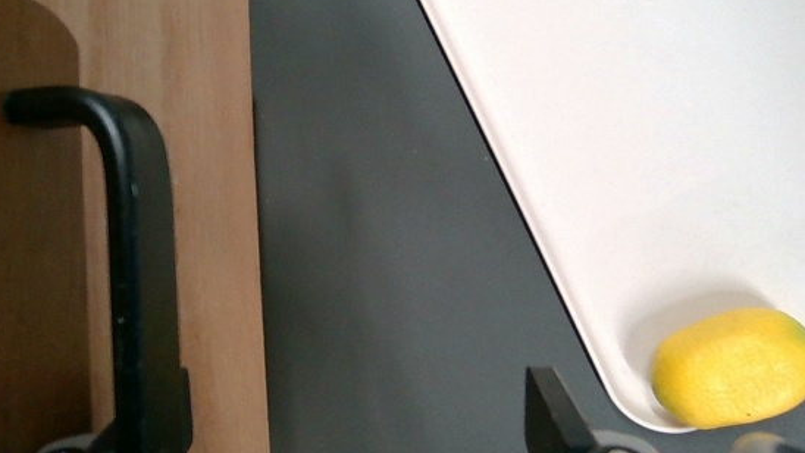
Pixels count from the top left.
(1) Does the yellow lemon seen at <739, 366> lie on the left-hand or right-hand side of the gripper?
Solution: right
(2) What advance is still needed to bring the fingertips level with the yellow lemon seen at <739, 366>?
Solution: around 124 mm
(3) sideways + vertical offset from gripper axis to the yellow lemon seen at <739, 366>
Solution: right: 187 mm and down: 56 mm
